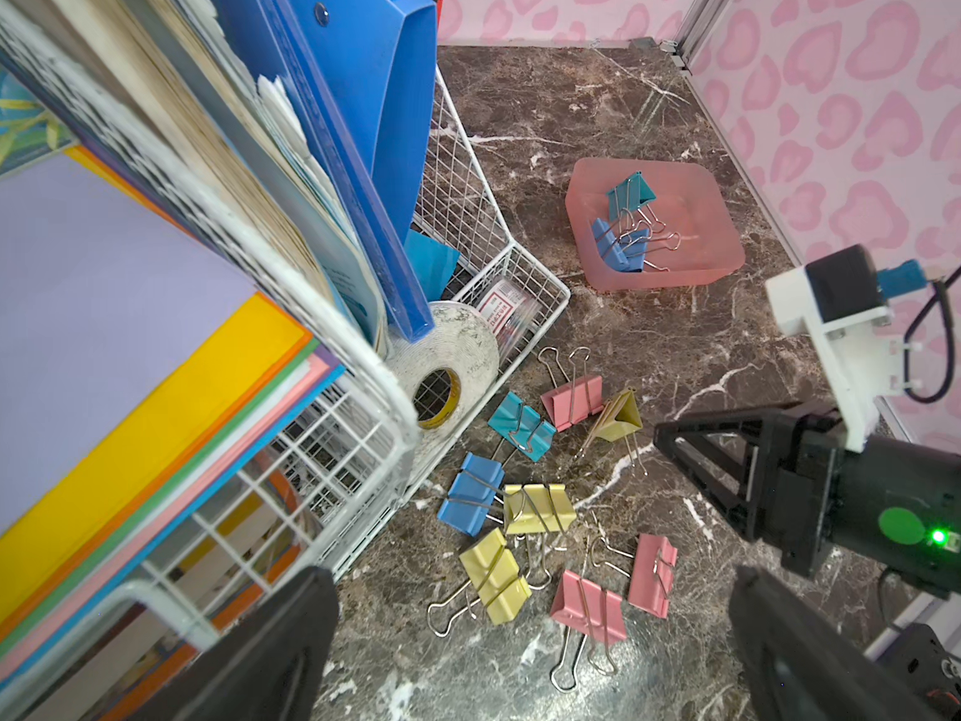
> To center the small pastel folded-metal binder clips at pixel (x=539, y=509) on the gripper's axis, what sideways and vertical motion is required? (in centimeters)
You'd move 0.5 centimetres right and 15.8 centimetres down.
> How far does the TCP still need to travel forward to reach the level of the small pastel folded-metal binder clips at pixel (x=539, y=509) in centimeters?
About 17.2 centimetres.
